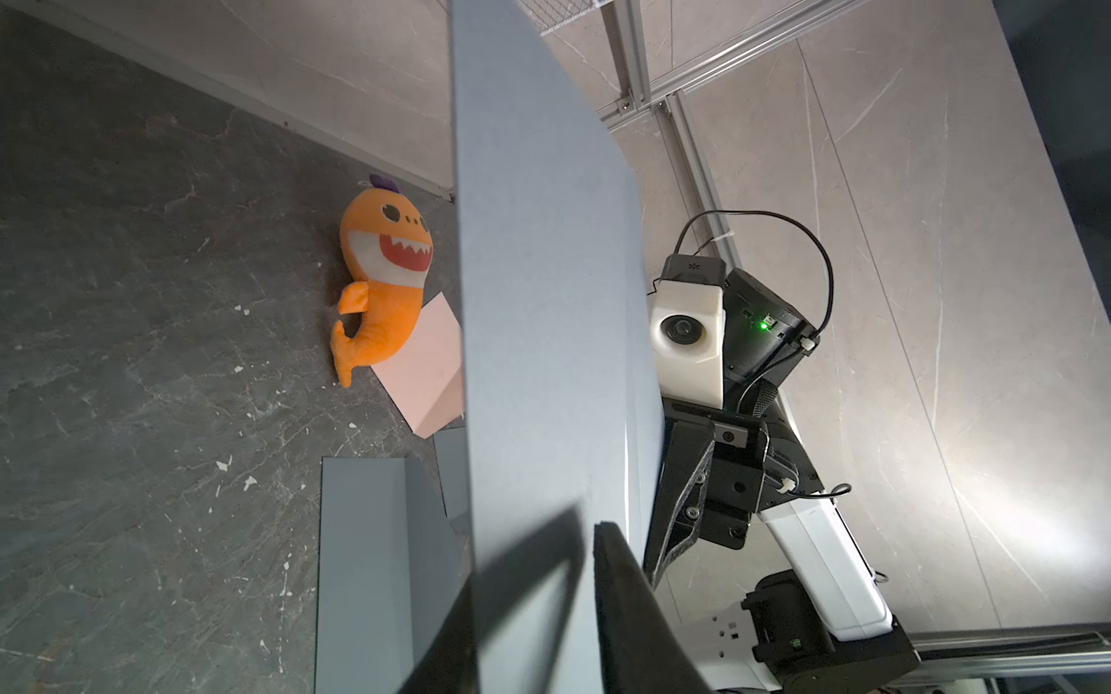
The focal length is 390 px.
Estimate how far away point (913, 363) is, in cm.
64.9
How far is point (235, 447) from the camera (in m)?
0.317
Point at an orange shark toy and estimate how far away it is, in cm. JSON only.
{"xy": [383, 232], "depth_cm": 44.9}
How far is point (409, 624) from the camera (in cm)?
41.5
